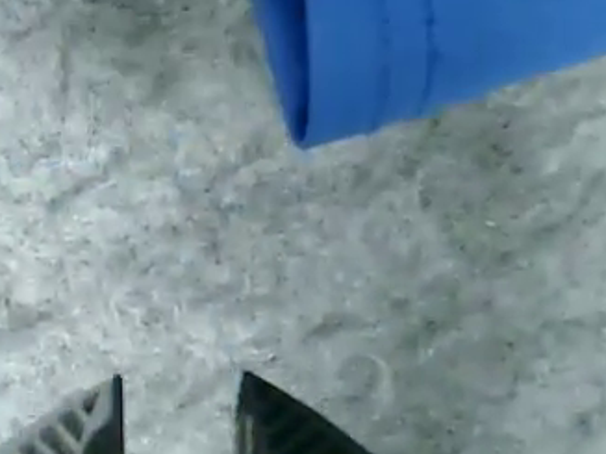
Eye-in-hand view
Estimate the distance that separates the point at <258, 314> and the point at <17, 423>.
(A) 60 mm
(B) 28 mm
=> (A) 60 mm
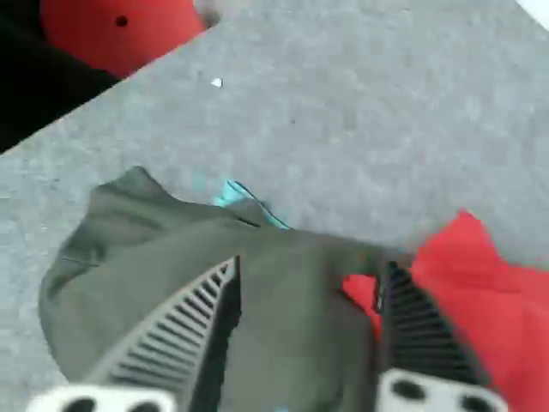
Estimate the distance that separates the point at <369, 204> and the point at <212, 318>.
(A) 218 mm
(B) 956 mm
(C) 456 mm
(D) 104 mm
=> (A) 218 mm
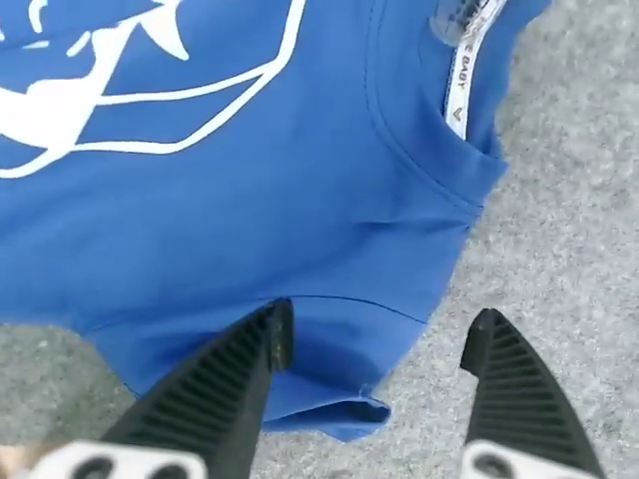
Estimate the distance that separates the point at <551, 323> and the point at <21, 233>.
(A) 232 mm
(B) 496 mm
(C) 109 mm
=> (A) 232 mm
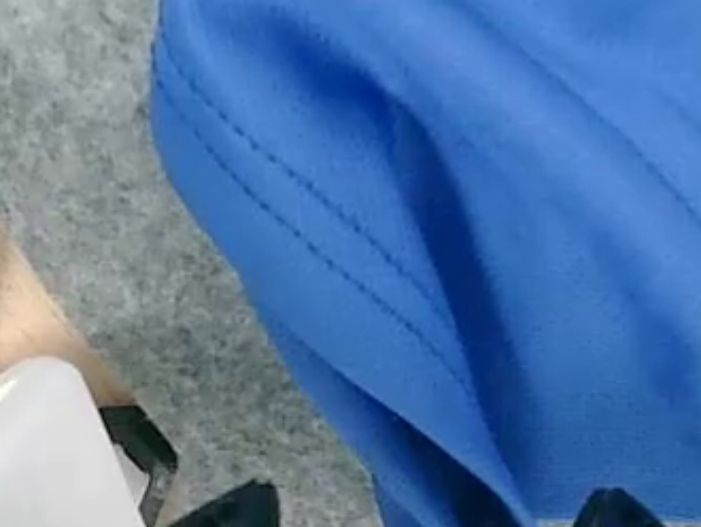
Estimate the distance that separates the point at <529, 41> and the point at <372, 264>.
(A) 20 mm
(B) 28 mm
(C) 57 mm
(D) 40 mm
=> (D) 40 mm
